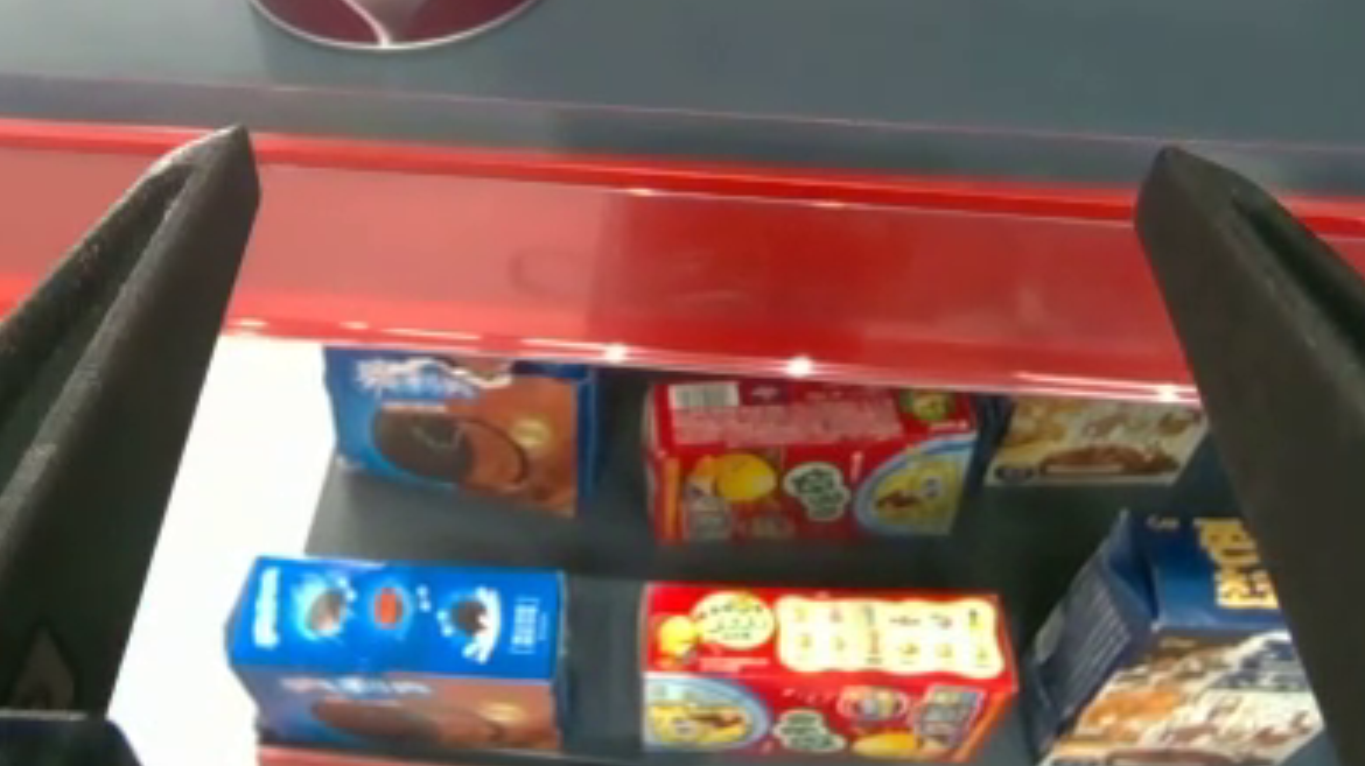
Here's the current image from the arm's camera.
Query: The red box at (789, 669): how long? Round it.
Result: 16 cm
